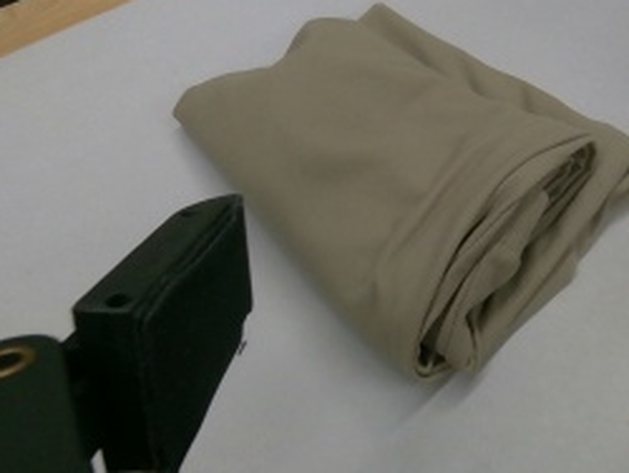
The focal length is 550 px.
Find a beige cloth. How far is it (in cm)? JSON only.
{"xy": [428, 179], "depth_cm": 19.5}
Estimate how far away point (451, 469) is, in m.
0.174
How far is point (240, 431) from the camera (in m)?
0.182
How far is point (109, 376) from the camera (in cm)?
6.5
